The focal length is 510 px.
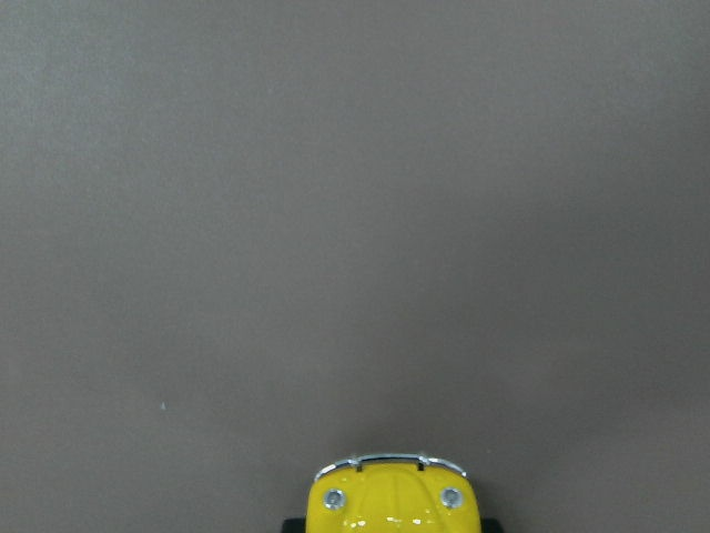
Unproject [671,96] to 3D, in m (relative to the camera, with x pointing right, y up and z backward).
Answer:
(0.115, 0.062, -0.186)

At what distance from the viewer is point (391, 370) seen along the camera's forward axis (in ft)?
0.565

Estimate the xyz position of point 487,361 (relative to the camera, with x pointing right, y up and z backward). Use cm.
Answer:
(4.5, -3.1, -17.4)

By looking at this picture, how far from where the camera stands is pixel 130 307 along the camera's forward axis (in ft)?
0.571

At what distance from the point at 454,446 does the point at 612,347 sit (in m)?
0.064

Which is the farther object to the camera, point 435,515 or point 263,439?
point 263,439

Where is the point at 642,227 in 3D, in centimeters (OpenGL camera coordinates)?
(10.1, 1.5, -18.1)

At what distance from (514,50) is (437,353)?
0.368ft

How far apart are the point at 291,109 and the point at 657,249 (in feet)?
0.451

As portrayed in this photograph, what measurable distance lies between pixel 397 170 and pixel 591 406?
0.104 metres

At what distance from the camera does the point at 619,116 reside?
0.184 m

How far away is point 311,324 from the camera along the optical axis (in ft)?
0.571

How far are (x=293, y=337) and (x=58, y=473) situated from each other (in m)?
0.089

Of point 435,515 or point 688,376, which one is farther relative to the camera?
point 688,376

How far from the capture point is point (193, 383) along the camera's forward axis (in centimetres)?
17.2

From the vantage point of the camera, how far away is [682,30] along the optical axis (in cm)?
18.8

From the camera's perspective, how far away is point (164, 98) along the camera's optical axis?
181mm

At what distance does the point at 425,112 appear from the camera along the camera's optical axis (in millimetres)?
183

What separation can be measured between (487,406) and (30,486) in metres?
0.153

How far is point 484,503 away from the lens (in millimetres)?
169

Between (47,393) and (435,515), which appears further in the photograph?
(47,393)
